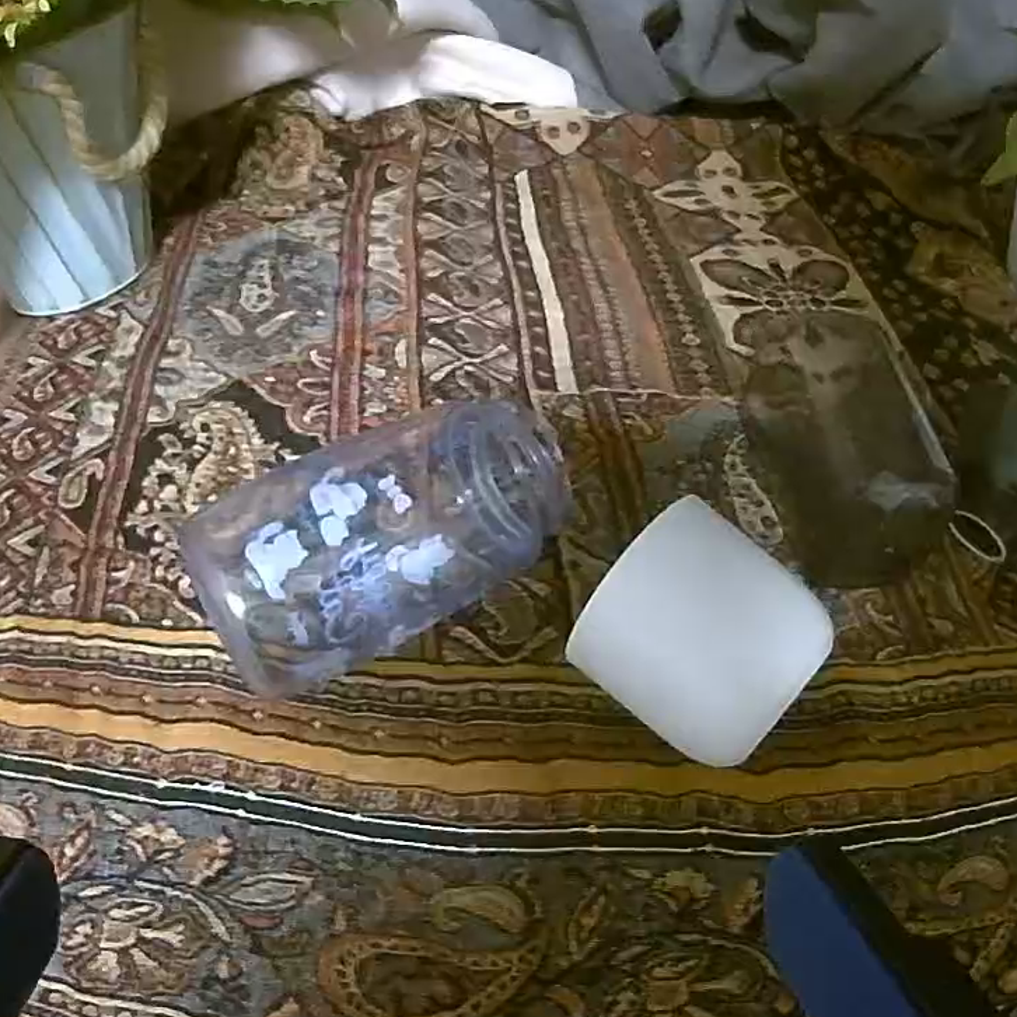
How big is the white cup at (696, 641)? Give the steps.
True span ~ 6.3 cm
Edge pixels: (637, 716), (768, 553)
Apparent span = sqrt((768 - 637)**2 + (716 - 553)**2) = 209 px
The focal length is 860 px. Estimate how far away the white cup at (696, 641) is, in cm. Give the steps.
Depth = focal length * true span / apparent span = 860 * 6.3 / 209 = 25.9 cm
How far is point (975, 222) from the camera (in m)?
0.435
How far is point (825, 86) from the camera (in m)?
0.413
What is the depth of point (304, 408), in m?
0.379
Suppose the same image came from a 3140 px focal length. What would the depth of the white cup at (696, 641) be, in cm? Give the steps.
Depth = focal length * true span / apparent span = 3140 * 6.3 / 209 = 94.7 cm
